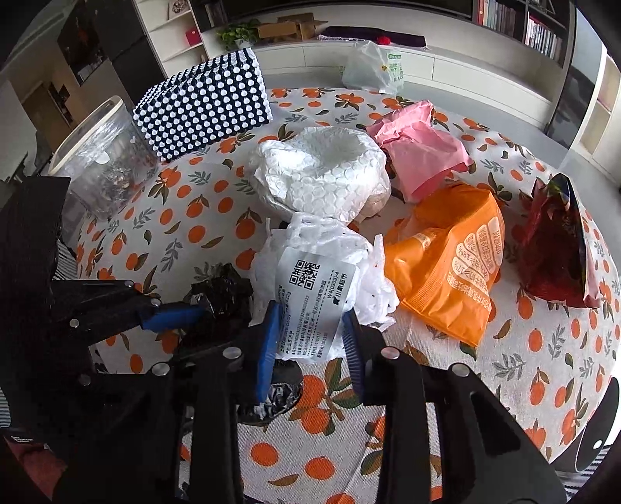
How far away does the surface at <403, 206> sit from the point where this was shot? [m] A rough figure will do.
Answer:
The camera is 0.21 m from the surface at <403, 206>.
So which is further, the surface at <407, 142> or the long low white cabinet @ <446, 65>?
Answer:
It would be the long low white cabinet @ <446, 65>.
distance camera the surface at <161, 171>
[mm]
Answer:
About 279 mm from the camera.
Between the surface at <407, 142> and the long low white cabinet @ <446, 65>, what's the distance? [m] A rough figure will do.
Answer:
I'd say 1.48 m.
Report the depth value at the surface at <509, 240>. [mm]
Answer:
It's roughly 173 mm from the lens.
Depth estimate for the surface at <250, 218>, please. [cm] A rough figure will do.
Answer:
Depth: 22 cm.
